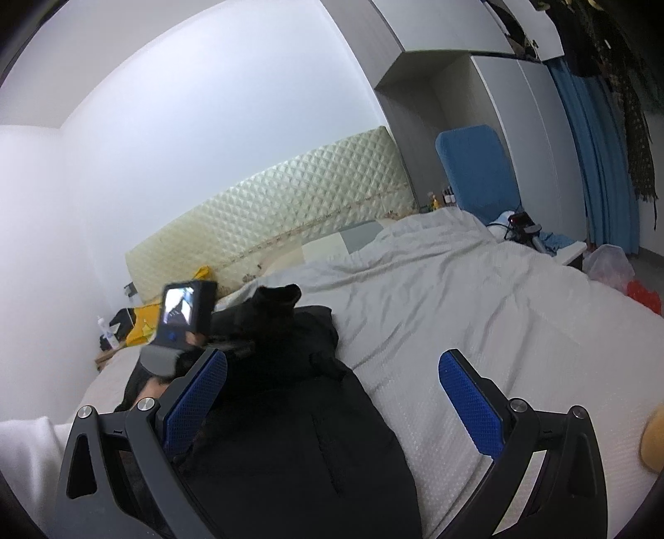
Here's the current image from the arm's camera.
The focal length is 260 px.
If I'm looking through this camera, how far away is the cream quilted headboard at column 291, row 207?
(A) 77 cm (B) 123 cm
B
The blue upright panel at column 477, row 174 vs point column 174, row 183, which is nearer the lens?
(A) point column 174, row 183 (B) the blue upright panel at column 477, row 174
B
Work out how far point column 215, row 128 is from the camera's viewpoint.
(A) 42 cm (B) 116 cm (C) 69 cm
B
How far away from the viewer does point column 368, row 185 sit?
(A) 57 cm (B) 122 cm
B
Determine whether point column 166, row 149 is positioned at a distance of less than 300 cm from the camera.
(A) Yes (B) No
A
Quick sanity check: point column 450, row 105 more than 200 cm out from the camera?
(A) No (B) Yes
A
